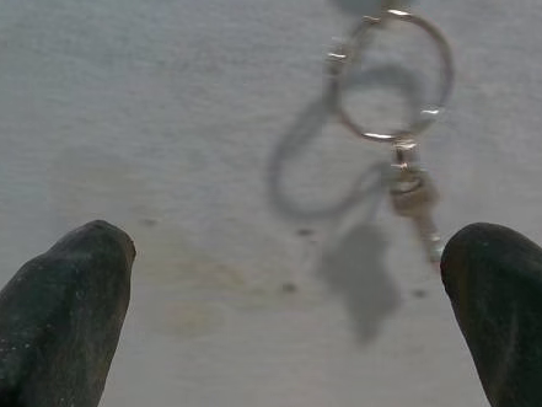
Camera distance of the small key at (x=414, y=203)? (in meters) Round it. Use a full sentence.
In camera coordinates, the small key at (x=414, y=203) has a depth of 0.20 m.
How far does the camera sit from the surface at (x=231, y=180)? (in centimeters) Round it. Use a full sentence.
In camera coordinates, the surface at (x=231, y=180) has a depth of 21 cm.
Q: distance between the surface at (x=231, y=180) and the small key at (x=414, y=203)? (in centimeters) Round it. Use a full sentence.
The distance of the surface at (x=231, y=180) from the small key at (x=414, y=203) is about 7 cm.
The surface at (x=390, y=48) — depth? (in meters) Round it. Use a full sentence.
From where the picture was taken, the surface at (x=390, y=48) is about 0.18 m away.
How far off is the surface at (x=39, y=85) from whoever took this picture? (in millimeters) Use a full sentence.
The surface at (x=39, y=85) appears at a camera distance of 208 mm.
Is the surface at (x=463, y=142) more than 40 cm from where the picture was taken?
no
